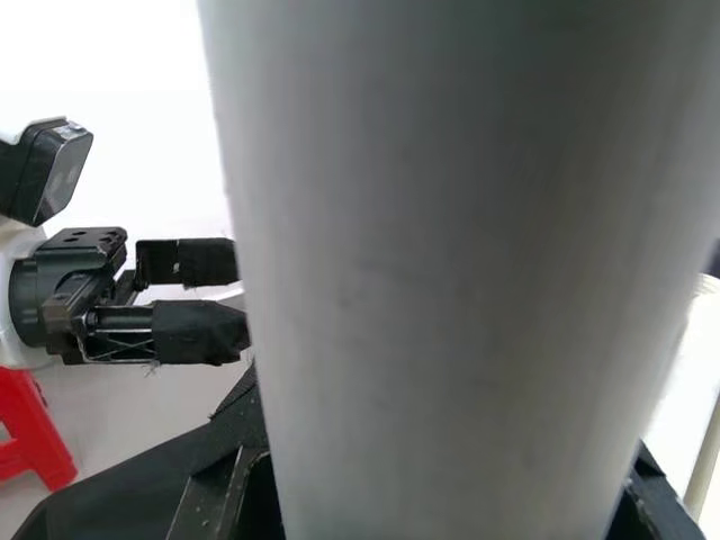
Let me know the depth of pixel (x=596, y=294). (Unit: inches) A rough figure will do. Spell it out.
two inches
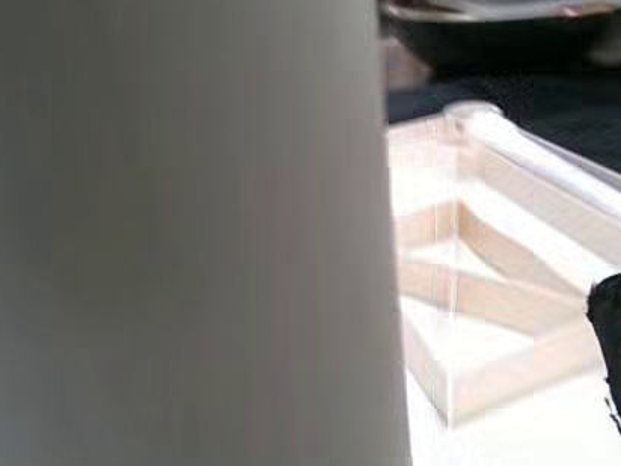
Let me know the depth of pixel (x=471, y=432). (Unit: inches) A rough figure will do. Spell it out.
eleven inches
